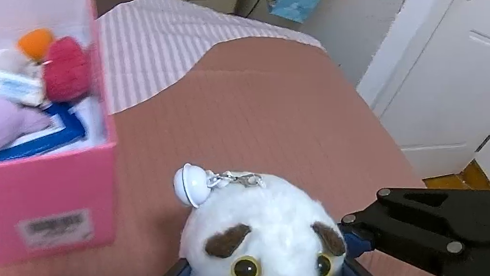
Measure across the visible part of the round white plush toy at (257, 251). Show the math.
Actual span ≈ 6.9 cm
Edges: (182, 234), (339, 271)
Apparent span = √((339 - 182)² + (271 - 234)²) = 161 px
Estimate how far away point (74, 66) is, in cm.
29.2
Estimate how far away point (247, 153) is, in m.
0.362
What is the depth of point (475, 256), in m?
0.138
